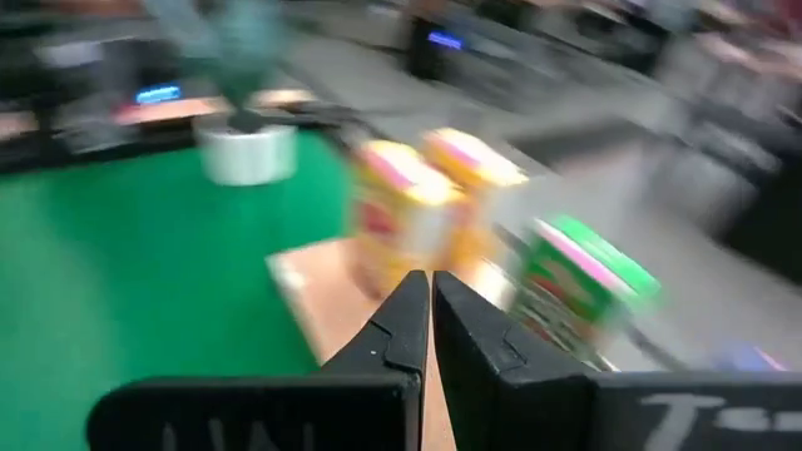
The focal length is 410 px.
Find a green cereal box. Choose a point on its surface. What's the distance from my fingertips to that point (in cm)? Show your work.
Where the fingertips would meet: pixel (438, 295), depth ≈ 10.9 cm
Green cereal box: pixel (585, 286), depth ≈ 24.7 cm
Forward = object depth − fingertip depth = 24.7 − 10.9 = 13.8 cm
Right of the fingertips ≈ 10.3 cm
Down from the fingertips ≈ 1.8 cm
Distance = √(forward² + right² + down²) = √(13.8² + 10.3² + 1.8²) = 17.3 cm
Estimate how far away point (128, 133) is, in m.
0.618
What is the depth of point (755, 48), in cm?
235.3
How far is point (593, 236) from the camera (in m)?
0.266
